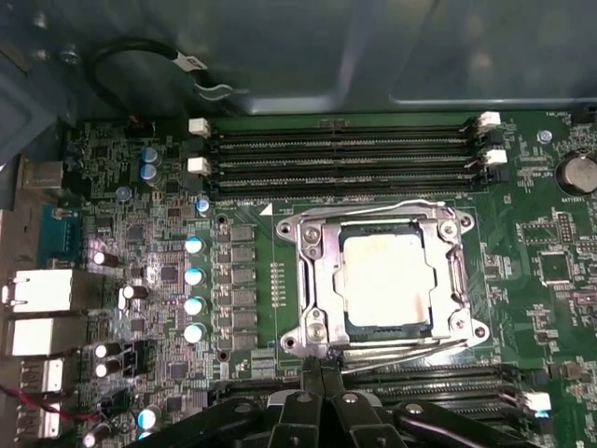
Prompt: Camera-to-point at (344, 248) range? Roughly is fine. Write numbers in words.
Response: eighteen centimetres

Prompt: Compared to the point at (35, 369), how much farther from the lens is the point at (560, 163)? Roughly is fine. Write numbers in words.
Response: five centimetres

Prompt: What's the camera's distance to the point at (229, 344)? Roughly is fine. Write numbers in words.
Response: eighteen centimetres

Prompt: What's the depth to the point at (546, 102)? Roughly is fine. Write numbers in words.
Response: twenty centimetres

